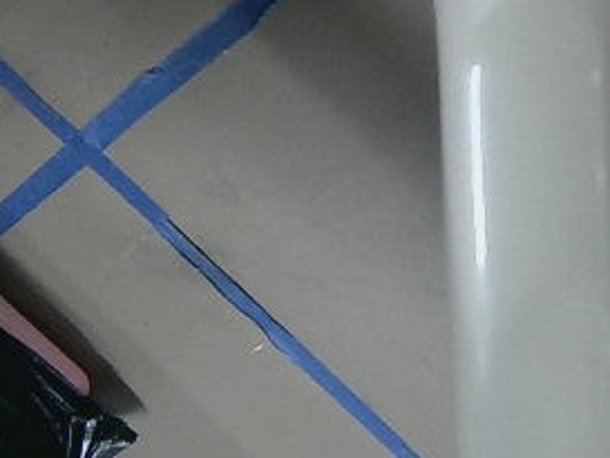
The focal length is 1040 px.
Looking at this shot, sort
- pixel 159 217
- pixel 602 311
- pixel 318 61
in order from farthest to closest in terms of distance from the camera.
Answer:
pixel 159 217
pixel 318 61
pixel 602 311

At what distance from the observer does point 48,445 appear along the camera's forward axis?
431mm

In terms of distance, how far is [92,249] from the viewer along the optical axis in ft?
1.335

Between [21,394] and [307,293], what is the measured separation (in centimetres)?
12.6

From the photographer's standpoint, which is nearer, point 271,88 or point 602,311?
point 602,311

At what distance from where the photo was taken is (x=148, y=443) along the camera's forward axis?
18.86 inches

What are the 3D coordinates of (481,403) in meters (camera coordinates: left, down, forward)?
(-0.022, 0.022, 0.128)

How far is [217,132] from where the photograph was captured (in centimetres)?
34.6

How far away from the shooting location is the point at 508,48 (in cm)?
12.3

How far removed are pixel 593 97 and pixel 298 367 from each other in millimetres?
296

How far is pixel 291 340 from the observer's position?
0.400 meters

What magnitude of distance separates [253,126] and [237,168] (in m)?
0.020

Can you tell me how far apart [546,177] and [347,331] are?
26.7cm

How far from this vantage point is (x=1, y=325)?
430mm

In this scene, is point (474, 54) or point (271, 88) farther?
point (271, 88)

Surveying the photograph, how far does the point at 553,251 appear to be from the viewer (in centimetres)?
12.4

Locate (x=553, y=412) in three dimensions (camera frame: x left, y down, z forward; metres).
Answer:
(-0.030, 0.023, 0.125)

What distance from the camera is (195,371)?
434mm

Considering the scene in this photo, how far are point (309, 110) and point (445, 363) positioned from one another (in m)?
0.112

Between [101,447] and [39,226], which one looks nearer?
[39,226]

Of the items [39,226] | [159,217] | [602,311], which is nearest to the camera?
[602,311]

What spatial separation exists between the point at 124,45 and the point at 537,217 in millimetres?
237

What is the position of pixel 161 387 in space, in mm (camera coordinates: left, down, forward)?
(58, 66, 448)
